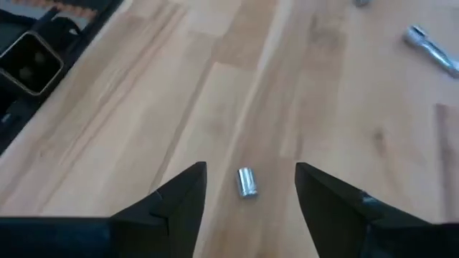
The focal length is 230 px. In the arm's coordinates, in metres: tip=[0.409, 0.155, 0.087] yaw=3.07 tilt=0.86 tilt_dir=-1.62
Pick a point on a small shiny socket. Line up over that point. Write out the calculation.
Small shiny socket: at (246, 176)
Where the gripper would land: (247, 204)
Gap right in the picture ≈ -0.001 m
Gap up in the picture ≈ 0.022 m
Picture right, in the arm's axes = (cos(yaw), sin(yaw)) = (cos(3.07), sin(3.07)) = (-0.997, 0.072)
Picture up, in the arm's axes = (-sin(yaw), cos(yaw)) = (-0.072, -0.997)
Move = gap right · picture right + gap up · picture up = -0.001 · (-0.997, 0.072) + 0.022 · (-0.072, -0.997) = (-0.001, -0.022) m
Target = tip + move = (0.409, 0.155) + (-0.001, -0.022) = (0.408, 0.133) m
Distance to move = √((-0.001)² + (-0.022)²) = 0.022 m
Already lined up (within 0.02 m)? 0.022 ≥ 0.02, so no
